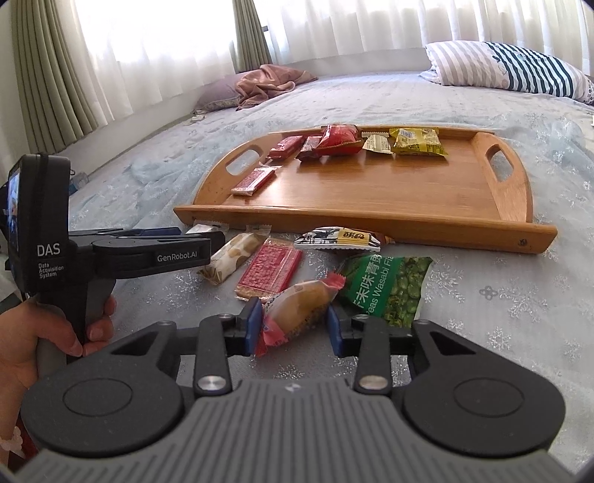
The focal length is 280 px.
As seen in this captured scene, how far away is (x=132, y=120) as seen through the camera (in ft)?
3.282

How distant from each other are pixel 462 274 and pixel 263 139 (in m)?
0.360

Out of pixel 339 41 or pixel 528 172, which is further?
pixel 339 41

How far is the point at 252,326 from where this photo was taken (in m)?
0.101

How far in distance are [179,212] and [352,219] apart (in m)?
0.200

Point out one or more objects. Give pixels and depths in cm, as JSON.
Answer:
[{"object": "red-ended wrapper", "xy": [300, 304], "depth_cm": 13.0}, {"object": "black-and-white packet", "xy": [340, 237], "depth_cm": 17.8}, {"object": "green wasabi pea bag", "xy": [386, 290], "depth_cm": 15.1}, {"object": "red flat packet", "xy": [270, 273], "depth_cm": 20.5}, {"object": "pale nougat bar", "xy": [232, 258], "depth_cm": 22.3}]

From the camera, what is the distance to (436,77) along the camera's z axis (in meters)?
0.895

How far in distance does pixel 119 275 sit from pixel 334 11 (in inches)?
70.57

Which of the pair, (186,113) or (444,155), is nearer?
(444,155)

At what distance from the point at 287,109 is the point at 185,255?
74.0 cm

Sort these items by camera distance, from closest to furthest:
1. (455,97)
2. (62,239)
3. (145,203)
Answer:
(62,239) → (145,203) → (455,97)

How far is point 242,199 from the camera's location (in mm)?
322

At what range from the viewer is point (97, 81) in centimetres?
73.1

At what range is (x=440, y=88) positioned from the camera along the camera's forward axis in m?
0.796

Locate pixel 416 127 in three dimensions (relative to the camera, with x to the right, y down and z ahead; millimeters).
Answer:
(182, -165, 363)

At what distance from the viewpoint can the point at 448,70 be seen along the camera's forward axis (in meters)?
0.821

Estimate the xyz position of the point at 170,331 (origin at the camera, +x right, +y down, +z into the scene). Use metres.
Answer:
(-0.041, 0.031, 0.082)

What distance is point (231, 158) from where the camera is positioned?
0.370 metres
